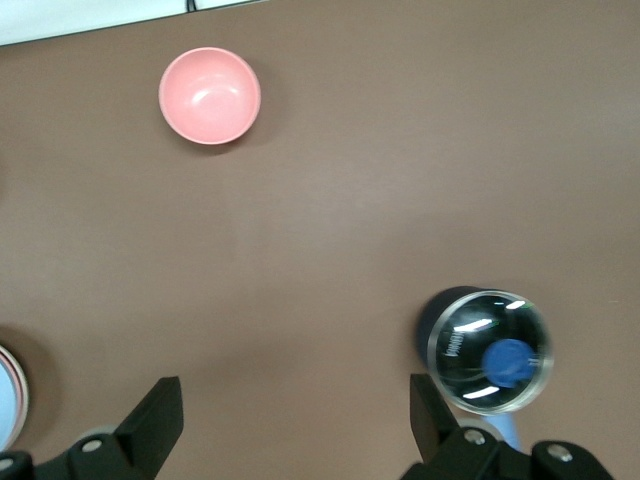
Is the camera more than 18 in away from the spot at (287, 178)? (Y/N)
Y

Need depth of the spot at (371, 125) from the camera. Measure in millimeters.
597

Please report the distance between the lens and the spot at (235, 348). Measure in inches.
23.3

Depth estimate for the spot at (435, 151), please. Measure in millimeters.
604

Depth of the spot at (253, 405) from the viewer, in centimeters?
59.4

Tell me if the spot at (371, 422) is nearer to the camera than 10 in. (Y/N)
N

